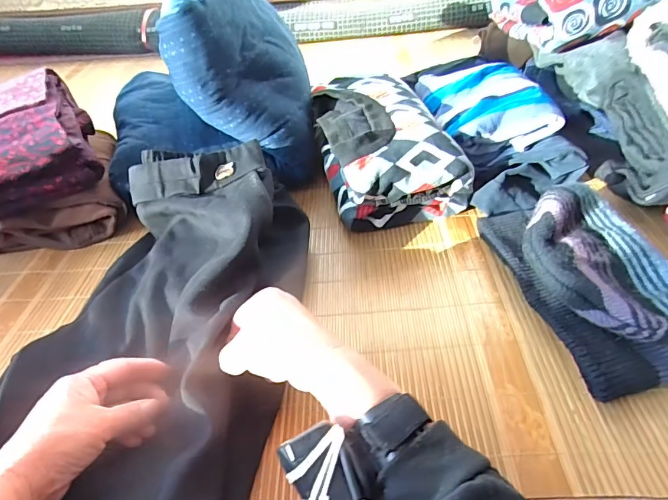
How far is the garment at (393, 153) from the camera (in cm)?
59.9
